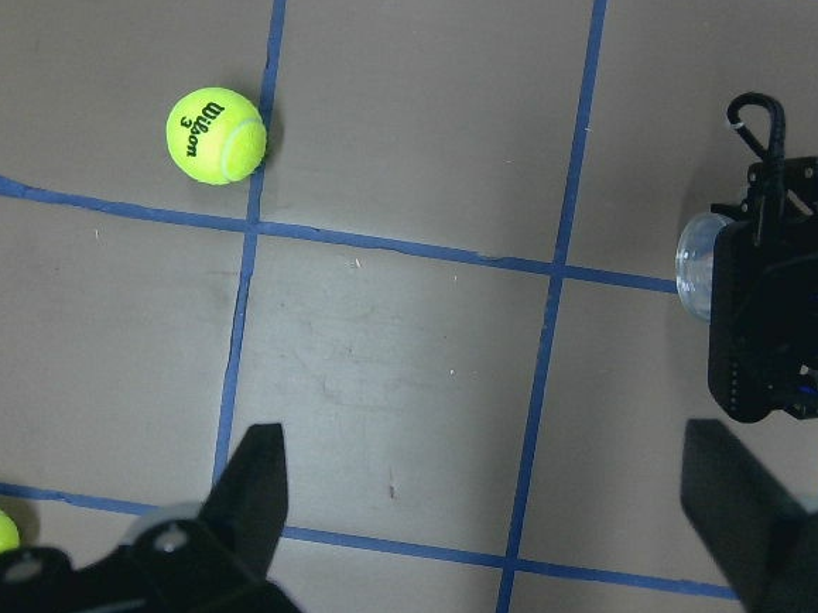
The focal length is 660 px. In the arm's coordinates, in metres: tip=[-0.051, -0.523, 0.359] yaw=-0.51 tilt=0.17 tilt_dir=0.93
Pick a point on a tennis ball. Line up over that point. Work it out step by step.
Tennis ball: at (215, 136)
Spot straight below the gripper: (451, 310)
Gap right in the picture: about -0.157 m
Gap up in the picture: about 0.124 m
Picture right, in the arm's axes = (cos(yaw), sin(yaw)) = (cos(-0.51), sin(-0.51)) = (0.873, -0.488)
Picture up, in the arm's axes = (-sin(yaw), cos(yaw)) = (0.488, 0.873)
Move = gap right * picture right + gap up * picture up = -0.157 * (0.873, -0.488) + 0.124 * (0.488, 0.873) = (-0.077, 0.185) m
Target = tip + move = (-0.051, -0.523) + (-0.077, 0.185) = (-0.128, -0.338) m
Length of the move = sqrt((-0.077)^2 + 0.185^2) = 0.200 m
Lined up already (within 0.02 m)? 0.200 >= 0.02, so no
